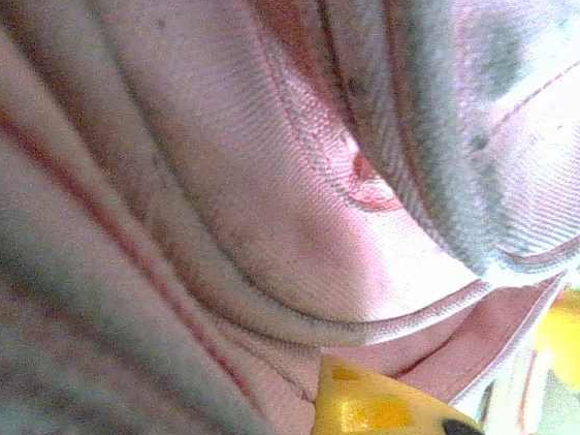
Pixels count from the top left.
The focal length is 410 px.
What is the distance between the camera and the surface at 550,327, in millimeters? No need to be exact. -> 191 mm
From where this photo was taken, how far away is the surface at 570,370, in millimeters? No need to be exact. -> 186 mm
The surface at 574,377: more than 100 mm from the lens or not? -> Yes
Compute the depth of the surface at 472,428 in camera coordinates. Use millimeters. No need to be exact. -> 62 mm
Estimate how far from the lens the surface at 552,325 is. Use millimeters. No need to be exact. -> 190 mm
